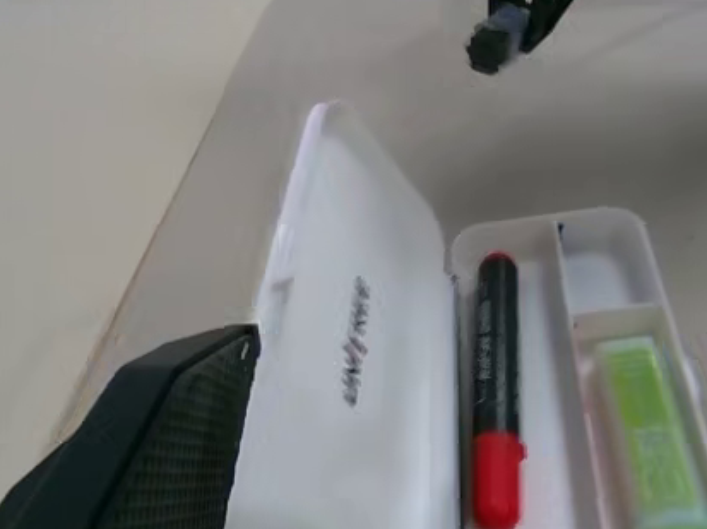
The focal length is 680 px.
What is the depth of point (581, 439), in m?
0.236
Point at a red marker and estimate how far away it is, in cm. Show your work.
Position in the image: (493, 386)
Endpoints: (470, 394), (517, 394)
Size in the image = 517 - 470 = 47 px
True size ≈ 1.6 cm
Depth = focal length × true size / size in the image = 680 × 1.6 / 47 = 23.1 cm
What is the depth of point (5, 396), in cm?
30.8
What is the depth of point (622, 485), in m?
0.221
